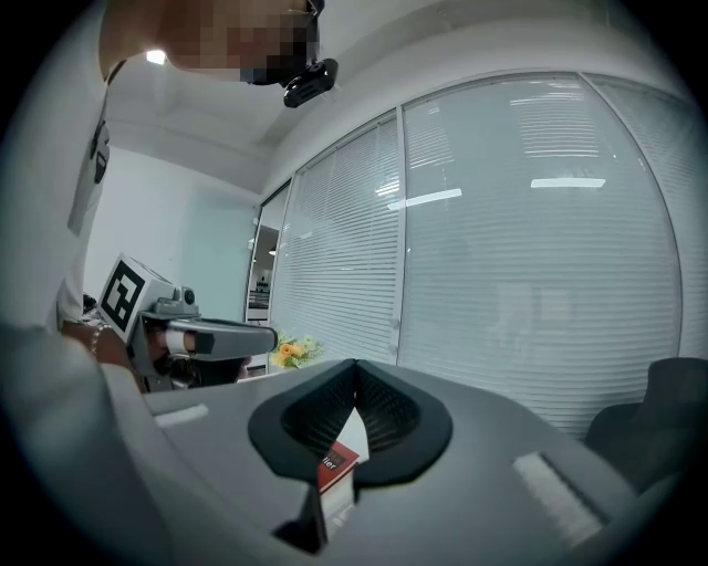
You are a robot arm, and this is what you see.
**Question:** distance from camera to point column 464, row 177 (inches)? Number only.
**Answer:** 19.4

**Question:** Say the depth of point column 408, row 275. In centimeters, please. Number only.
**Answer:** 59.4

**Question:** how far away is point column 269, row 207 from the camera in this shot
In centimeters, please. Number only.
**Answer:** 207.2

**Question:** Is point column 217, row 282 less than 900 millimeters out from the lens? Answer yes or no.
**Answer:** no

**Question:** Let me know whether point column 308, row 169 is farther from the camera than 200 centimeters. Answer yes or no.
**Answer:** no

